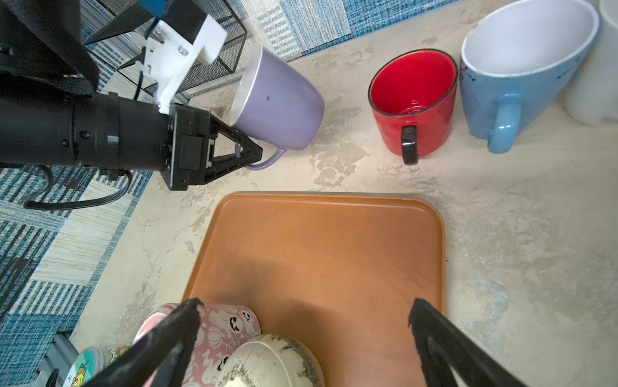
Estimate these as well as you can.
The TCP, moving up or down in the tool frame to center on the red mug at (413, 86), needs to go 7.4cm up.
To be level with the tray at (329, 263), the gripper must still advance 15.0cm.
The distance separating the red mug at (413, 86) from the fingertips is 29.0cm.
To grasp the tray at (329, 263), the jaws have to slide right.
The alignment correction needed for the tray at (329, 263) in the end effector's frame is 3.4cm right and 11.9cm down.
